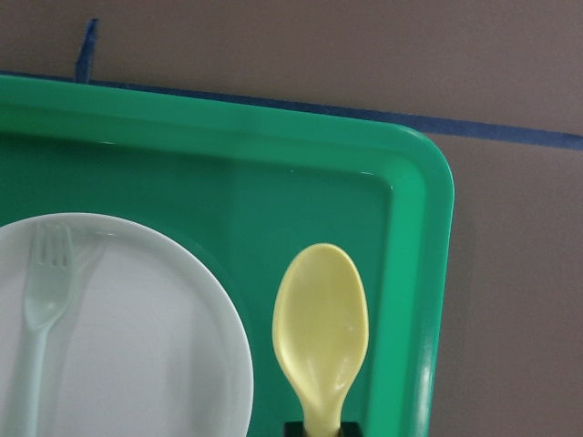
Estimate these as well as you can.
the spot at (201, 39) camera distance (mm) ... 243
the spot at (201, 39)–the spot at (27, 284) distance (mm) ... 166
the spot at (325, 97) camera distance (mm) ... 250
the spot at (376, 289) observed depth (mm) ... 255
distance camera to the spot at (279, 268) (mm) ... 248
